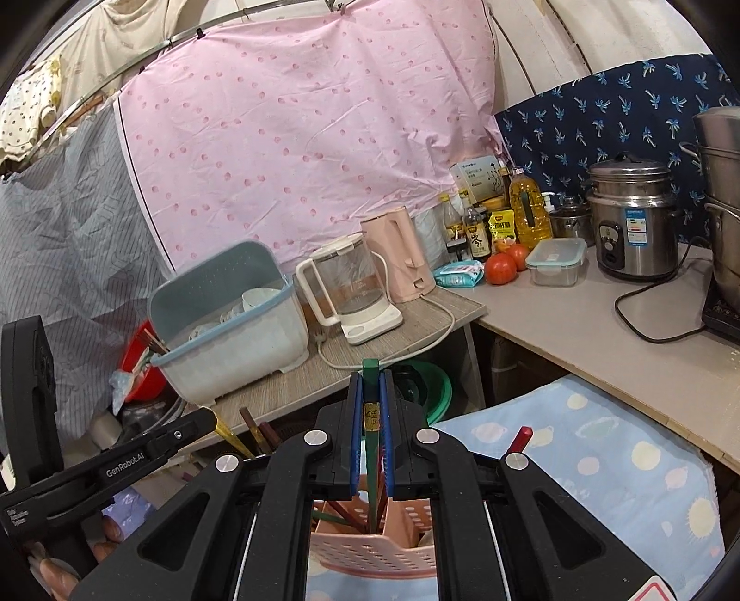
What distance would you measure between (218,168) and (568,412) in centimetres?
99.1

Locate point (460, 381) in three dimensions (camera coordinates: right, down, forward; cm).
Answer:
(25.9, 20.4, 79.4)

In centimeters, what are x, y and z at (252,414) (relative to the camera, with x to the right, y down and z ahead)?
(-24.6, 21.2, 52.8)

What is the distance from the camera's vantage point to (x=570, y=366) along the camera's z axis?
0.37m

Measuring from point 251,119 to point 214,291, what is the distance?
525 mm

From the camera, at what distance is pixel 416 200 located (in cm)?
91.2

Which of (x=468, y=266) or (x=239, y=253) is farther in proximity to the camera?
(x=468, y=266)

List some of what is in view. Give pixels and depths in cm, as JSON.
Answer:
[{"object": "green chopstick", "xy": [370, 407], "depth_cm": 11.5}, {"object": "pink perforated utensil holder", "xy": [374, 549], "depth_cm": 17.7}]

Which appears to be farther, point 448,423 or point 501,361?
point 501,361

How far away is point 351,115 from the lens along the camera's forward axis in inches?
29.73

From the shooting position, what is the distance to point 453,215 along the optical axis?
3.124 ft

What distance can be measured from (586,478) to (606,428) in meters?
0.09

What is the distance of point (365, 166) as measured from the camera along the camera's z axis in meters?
0.81

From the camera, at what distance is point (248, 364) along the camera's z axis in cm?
59.5

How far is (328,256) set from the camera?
63.1 cm

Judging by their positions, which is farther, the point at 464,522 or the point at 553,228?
the point at 553,228

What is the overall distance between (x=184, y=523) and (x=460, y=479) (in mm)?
71

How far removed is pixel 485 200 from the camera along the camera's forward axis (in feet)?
3.12
